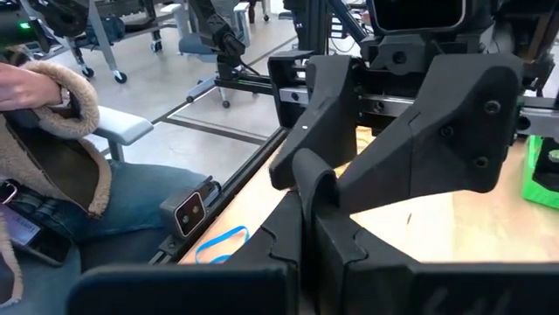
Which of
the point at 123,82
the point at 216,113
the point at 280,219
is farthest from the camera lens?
the point at 123,82

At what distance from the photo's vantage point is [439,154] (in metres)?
0.120

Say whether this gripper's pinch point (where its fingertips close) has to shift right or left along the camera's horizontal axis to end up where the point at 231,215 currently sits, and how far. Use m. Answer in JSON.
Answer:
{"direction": "left", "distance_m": 0.075}

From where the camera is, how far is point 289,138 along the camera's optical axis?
12.5cm

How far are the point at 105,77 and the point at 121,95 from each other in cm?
70.7

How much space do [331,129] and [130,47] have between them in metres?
5.025

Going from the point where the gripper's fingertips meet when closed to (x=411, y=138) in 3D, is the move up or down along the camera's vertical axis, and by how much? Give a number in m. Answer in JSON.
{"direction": "up", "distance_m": 0.025}

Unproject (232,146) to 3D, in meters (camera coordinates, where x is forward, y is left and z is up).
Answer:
(1.998, 0.319, 0.063)

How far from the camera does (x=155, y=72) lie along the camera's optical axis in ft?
11.084

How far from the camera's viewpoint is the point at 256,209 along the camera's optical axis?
1.288 feet

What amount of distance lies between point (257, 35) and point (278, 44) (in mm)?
574

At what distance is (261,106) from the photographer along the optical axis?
253.0 centimetres

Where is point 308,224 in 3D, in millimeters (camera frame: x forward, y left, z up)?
(85, -9, -21)

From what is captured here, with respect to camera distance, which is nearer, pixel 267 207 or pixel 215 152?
pixel 267 207

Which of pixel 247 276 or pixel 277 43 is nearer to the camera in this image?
pixel 247 276

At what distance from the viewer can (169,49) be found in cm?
394.5

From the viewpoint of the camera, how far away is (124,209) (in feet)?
2.197

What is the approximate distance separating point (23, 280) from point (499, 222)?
820mm

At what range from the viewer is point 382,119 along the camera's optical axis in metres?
0.163

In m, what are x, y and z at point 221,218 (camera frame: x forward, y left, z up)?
(0.383, 0.077, -0.084)

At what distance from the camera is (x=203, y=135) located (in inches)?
84.89

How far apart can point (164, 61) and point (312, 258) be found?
4094 millimetres

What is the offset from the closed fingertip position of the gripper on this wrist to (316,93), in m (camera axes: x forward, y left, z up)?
(0.039, -0.009, 0.051)

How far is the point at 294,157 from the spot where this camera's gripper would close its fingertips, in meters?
0.019

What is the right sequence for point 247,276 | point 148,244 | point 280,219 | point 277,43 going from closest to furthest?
point 247,276, point 280,219, point 148,244, point 277,43

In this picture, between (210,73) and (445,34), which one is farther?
(210,73)

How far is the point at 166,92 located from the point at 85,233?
2449 mm
